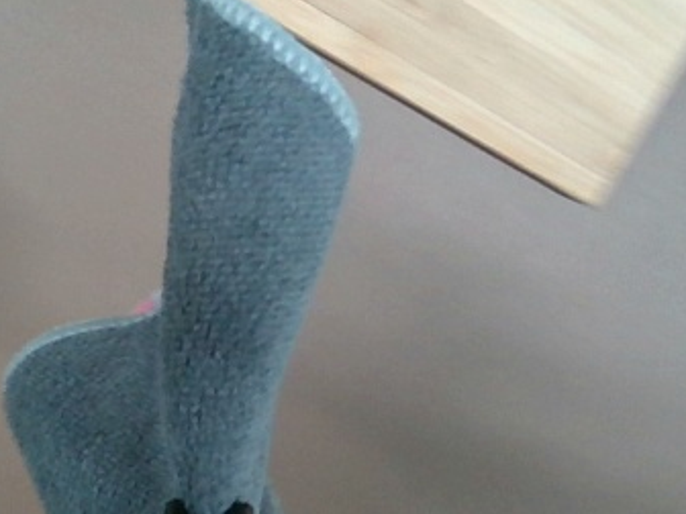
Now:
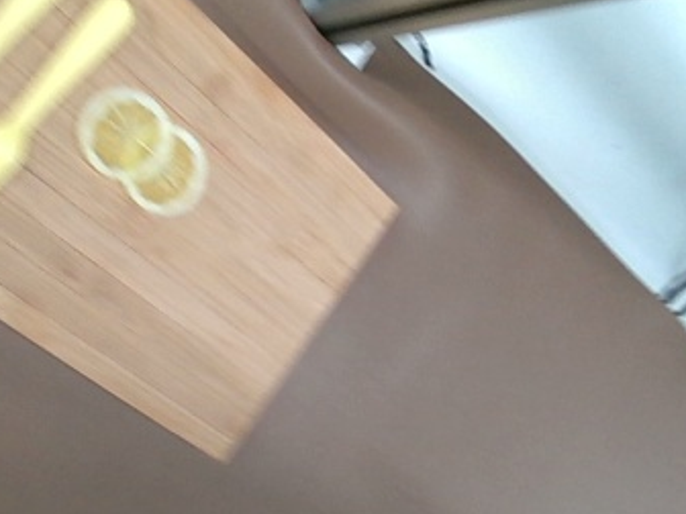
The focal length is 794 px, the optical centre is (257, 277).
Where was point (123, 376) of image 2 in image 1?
[478, 113]
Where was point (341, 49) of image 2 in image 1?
out of view
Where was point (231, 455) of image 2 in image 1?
[602, 196]
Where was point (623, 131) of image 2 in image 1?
out of view
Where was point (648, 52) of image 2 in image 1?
out of view
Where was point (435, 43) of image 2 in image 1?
out of view
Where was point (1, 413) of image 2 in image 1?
[355, 167]
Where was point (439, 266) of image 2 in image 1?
out of view
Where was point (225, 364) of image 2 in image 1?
[591, 89]
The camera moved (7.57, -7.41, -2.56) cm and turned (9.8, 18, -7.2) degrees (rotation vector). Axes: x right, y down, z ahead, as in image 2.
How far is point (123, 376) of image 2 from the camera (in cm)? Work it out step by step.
In image 1: (478, 113)
Lens distortion: small
With the camera's turn undone = (478, 113) rotated by (-9.8, -18, 7.2) degrees = (231, 267)
Parallax in y = 267 - 376 = -109 px
Pixels from centre = 267 - 277 = -10 px
Depth = (focal length * move down - pixels from centre * move ahead) / parallax = (794 * (-7.41) - (-10) * (-2.56)) / (-109) = (-5883.54 - 25.6) / (-109) = -5909.14 / (-109) = 54.2 cm
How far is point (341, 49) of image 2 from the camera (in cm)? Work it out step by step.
In image 1: out of view, so can't triangulate
Depth ≈ 58.4 cm
